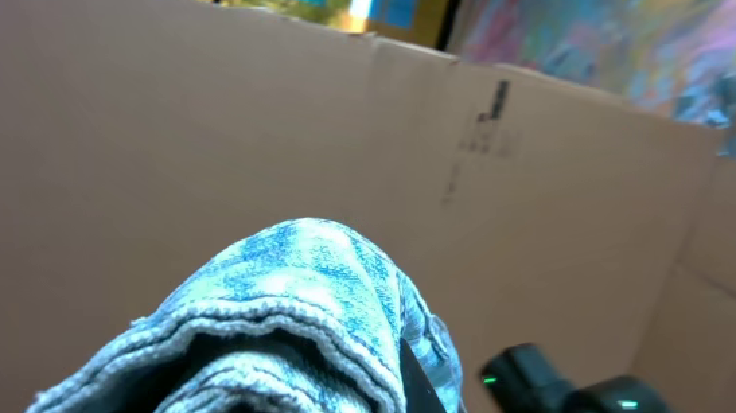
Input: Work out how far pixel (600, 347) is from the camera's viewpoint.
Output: I'd estimate 1.016 m.
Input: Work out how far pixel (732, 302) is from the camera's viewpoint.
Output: I'd estimate 0.873 m.
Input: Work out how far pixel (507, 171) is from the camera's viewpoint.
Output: I'd estimate 0.768 m.
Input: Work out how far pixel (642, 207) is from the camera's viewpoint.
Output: I'd estimate 0.900 m.
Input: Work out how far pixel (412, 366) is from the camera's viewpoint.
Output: I'd estimate 0.076 m.
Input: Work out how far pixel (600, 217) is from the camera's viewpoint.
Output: I'd estimate 0.873 m.
